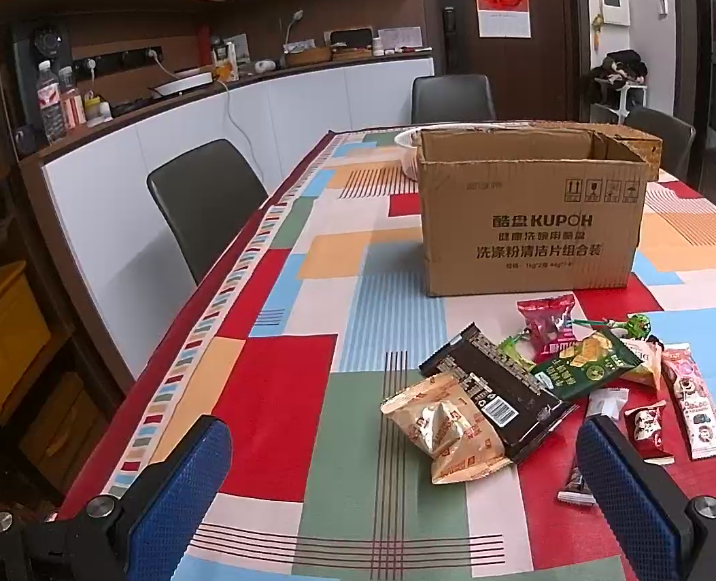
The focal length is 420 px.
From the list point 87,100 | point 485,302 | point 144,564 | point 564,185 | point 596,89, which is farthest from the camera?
point 596,89

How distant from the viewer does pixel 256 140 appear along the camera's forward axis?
189.4 cm

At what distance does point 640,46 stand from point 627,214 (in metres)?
2.31

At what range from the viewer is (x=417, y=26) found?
6.531 ft

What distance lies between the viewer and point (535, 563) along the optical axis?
7.47 inches

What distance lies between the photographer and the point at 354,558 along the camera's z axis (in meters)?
0.22

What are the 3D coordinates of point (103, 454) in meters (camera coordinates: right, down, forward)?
(-0.235, 0.144, 0.306)

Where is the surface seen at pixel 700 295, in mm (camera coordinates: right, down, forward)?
(387, 4, 359)

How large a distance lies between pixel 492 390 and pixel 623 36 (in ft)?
8.71

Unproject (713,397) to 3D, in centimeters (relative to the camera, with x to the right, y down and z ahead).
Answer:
(29.4, 9.0, 24.6)

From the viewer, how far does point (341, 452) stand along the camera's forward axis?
28.9 centimetres

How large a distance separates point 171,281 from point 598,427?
132.7 centimetres

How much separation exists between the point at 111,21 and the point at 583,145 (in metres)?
1.84

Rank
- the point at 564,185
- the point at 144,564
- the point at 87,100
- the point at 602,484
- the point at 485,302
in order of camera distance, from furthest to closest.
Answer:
the point at 87,100 > the point at 485,302 > the point at 564,185 > the point at 602,484 > the point at 144,564

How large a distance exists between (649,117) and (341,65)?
61.04 inches

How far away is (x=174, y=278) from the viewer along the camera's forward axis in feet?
4.12

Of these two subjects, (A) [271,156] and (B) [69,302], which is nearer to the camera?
(B) [69,302]

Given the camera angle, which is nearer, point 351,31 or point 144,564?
point 144,564

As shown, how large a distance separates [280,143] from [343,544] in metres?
2.22

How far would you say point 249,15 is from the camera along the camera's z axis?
2.04 metres

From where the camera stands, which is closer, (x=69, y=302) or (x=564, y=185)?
(x=564, y=185)

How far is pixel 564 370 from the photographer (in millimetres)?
292

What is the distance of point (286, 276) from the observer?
0.52 meters
